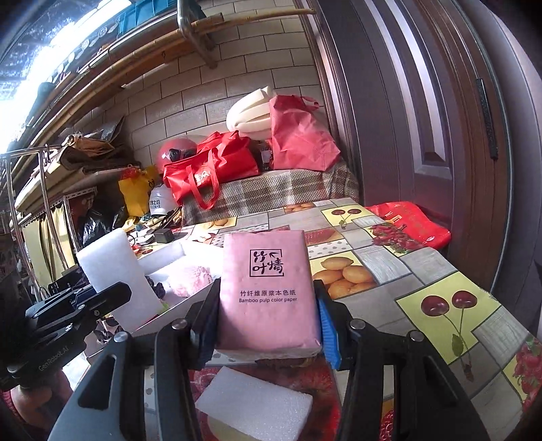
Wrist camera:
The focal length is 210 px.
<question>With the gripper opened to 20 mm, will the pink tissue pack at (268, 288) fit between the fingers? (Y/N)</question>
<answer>N</answer>
